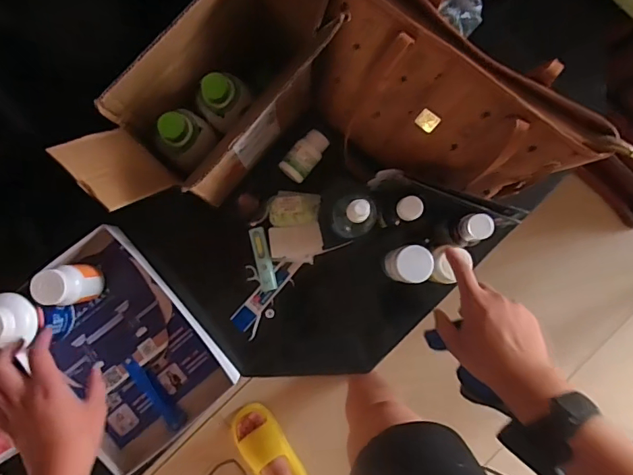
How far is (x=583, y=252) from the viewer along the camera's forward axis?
3.864 feet

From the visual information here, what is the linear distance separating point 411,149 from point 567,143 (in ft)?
0.58

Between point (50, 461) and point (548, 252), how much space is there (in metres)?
1.07

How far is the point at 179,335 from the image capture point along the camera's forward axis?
2.178 ft

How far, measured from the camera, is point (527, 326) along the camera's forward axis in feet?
1.48

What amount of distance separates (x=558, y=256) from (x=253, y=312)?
82.9 cm

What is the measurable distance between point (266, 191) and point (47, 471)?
1.381 ft

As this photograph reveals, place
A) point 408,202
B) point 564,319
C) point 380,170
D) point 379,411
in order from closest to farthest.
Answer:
point 408,202 → point 380,170 → point 379,411 → point 564,319

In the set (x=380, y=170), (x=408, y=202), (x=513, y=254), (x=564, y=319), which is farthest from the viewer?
(x=564, y=319)

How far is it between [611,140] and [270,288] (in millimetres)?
445

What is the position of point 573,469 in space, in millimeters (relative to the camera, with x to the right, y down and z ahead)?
(204, 184, 374)

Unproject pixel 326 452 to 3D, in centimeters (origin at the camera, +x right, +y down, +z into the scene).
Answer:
(2.5, 54.3, 119.0)

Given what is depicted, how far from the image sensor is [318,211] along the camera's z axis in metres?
0.68

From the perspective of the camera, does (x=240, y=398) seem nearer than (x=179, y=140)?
No

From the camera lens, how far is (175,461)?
1178mm

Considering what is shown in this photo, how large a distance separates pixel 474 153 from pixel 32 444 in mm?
540

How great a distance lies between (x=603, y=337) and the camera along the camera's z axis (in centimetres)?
124.4

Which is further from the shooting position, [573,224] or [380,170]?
[573,224]

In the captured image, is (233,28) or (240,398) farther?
(240,398)

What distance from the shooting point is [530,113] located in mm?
491

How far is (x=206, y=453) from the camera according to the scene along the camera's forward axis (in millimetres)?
1185

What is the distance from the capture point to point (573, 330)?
1.21m

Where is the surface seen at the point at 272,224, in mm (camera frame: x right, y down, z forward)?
(-62, -19, 666)
